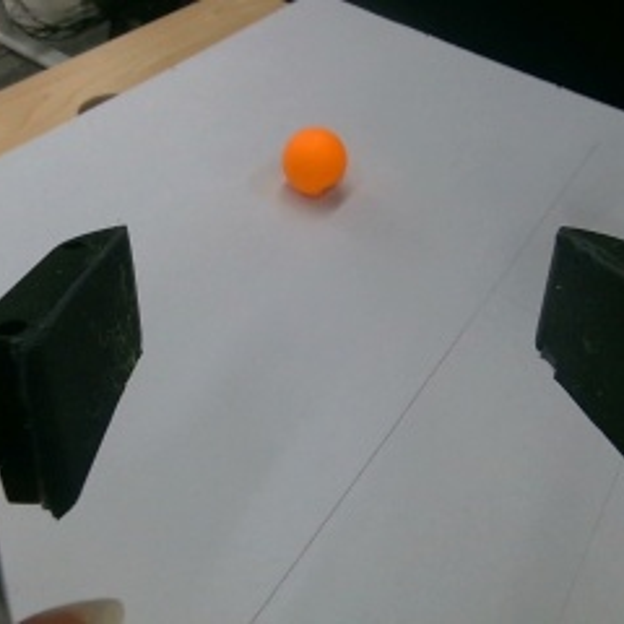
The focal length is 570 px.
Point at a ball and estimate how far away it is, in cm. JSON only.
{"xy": [313, 159], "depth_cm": 33.4}
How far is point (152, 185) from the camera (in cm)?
35.4
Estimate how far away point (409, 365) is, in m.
0.283
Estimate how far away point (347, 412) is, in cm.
26.3
